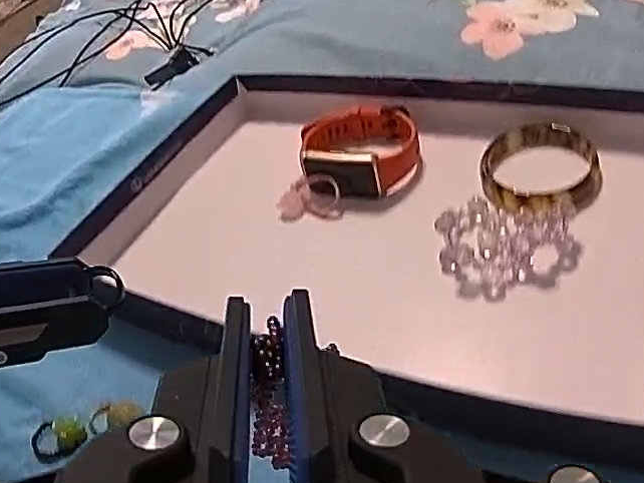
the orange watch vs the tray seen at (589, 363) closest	tray
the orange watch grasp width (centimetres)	6.3
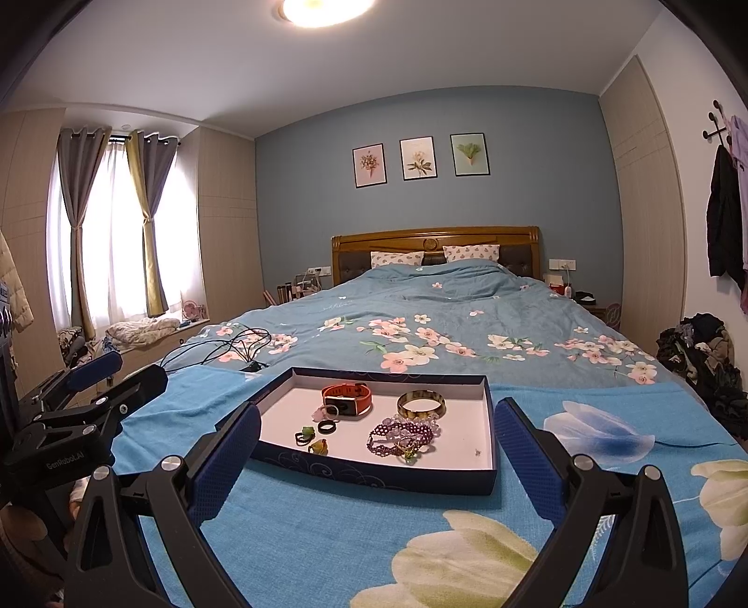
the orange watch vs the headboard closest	orange watch
